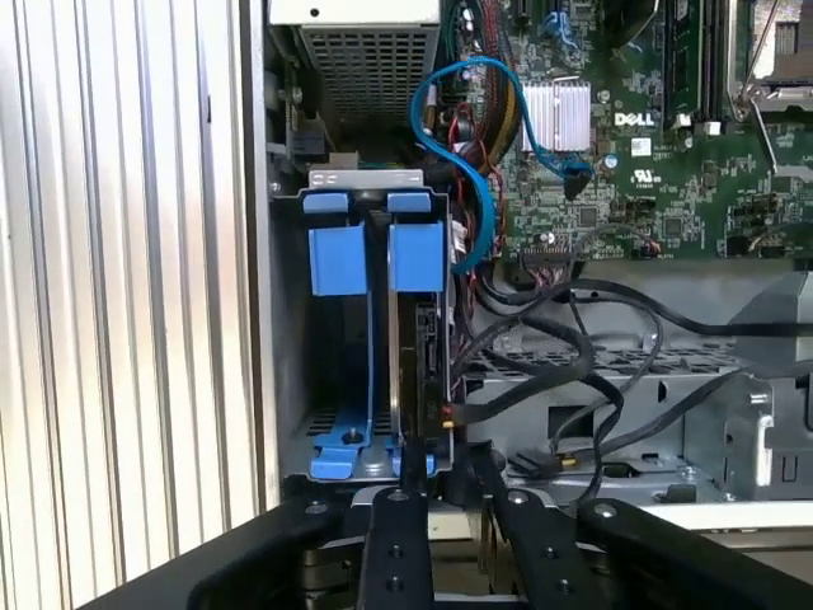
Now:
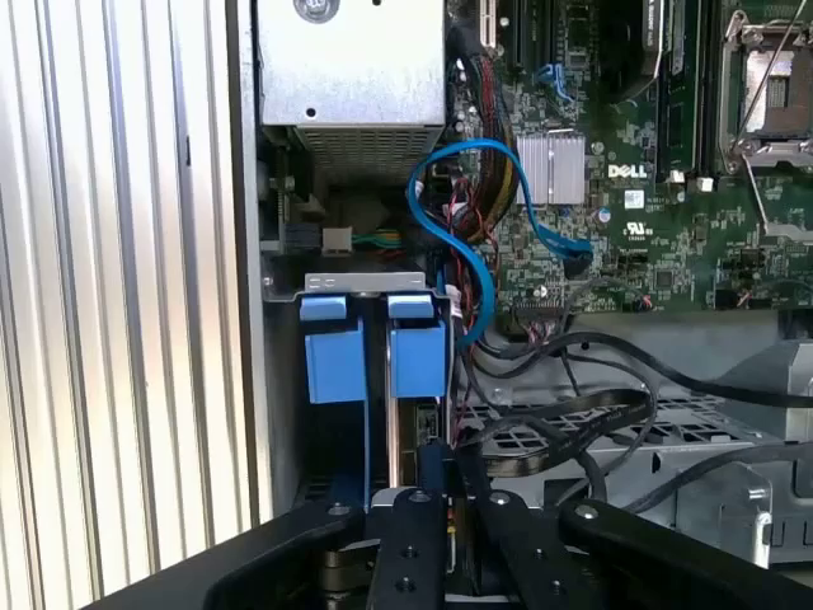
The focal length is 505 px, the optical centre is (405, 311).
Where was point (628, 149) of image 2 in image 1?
[634, 97]
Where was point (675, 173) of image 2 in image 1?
[681, 117]
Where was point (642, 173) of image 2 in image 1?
[649, 121]
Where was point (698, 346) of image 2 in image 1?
[709, 297]
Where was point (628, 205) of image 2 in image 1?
[635, 152]
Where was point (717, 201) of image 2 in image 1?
[726, 148]
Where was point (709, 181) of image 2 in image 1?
[716, 124]
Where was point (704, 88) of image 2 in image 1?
[710, 34]
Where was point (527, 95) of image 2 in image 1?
[533, 46]
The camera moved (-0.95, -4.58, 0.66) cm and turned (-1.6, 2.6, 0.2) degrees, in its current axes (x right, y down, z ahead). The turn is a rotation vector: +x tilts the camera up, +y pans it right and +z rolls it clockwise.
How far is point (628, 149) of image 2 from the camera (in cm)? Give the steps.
In image 1: (634, 97)
Lens distortion: small
Corrected for the turn = (634, 97) rotated by (1.6, -2.6, -0.2) degrees = (609, 84)
Disparity in y = 84 − 149 = -65 px
Pixels from centre = 84 − 311 = -227 px
Depth = (focal length × move down − pixels from centre × move ahead) / disparity = (505 × (-4.58) − (-227) × 0.66) / (-65) = (-2312.9 − (-149.82)) / (-65) = -2163.08 / (-65) = 33.3 cm
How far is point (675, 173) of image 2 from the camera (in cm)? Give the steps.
In image 1: (681, 117)
Lens distortion: small
Corrected for the turn = (681, 117) rotated by (1.6, -2.6, -0.2) degrees = (654, 104)
Disparity in y = 104 − 173 = -69 px
Pixels from centre = 104 − 311 = -207 px
Depth = (focal length × move down − pixels from centre × move ahead) / disparity = (505 × (-4.58) − (-207) × 0.66) / (-69) = (-2312.9 − (-136.62)) / (-69) = -2176.28 / (-69) = 31.5 cm
